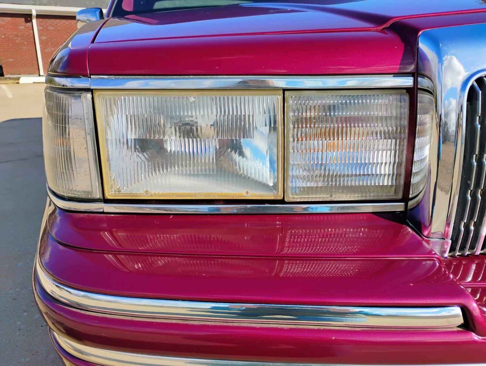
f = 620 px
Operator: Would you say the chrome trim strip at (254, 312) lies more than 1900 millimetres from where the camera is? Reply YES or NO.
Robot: NO
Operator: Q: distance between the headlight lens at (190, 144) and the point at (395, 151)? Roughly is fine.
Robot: Approximately 302 millimetres.
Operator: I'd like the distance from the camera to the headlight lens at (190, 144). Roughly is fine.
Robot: Its depth is about 912 millimetres.
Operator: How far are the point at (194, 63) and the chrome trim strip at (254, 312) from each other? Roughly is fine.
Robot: Around 350 millimetres.
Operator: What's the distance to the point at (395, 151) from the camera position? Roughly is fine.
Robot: The point at (395, 151) sits about 905 millimetres away.
